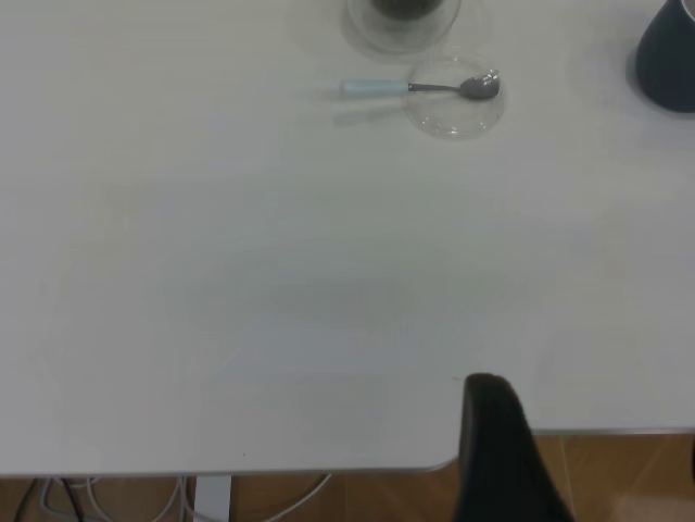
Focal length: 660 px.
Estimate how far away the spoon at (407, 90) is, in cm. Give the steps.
True size ≈ 13.7 cm
Edge pixels: (342, 95), (499, 84)
Size in the image = √((499 - 342)² + (95 - 84)²) = 157 px
Distance = focal length × true size / size in the image = 660 × 13.7 / 157 = 57.6 cm
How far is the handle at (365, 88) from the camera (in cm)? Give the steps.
True size ≈ 5.9 cm
Edge pixels: (340, 88), (407, 88)
Size in the image = 407 - 340 = 67 px
Distance = focal length × true size / size in the image = 660 × 5.9 / 67 = 58.1 cm
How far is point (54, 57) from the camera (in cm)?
58.3
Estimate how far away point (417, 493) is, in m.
1.363
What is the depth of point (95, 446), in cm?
44.3
